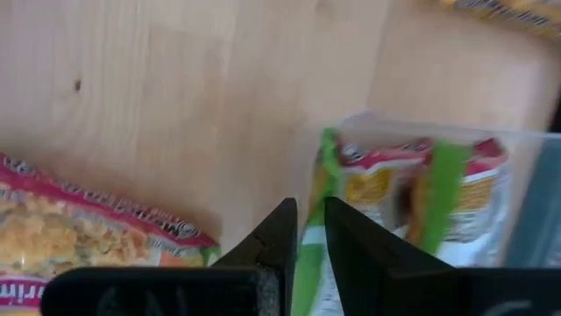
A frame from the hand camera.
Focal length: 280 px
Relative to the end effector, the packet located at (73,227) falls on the left.
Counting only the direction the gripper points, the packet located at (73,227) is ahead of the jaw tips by 2.6 centimeters.
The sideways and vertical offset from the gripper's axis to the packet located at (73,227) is 11.7 centimeters left and 2.7 centimeters down.
